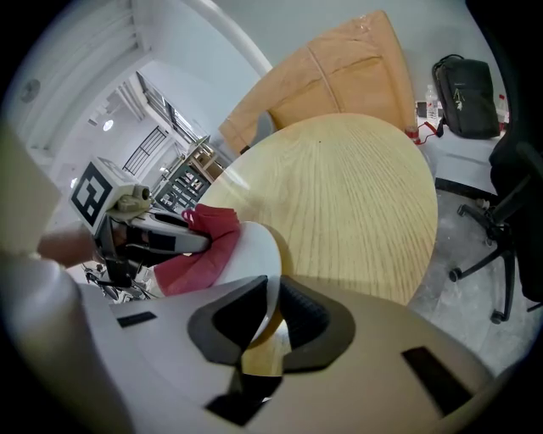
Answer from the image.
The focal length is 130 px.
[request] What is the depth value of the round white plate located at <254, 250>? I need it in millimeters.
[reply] 138 mm from the camera.
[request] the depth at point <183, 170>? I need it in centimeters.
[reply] The depth is 187.4 cm.
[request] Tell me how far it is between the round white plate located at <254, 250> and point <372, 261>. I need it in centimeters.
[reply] Roughly 11.3 cm.
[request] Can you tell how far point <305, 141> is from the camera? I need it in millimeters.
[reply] 252 mm, roughly.
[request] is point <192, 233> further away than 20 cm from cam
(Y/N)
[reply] N
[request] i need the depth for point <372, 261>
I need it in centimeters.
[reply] About 7.8 cm.
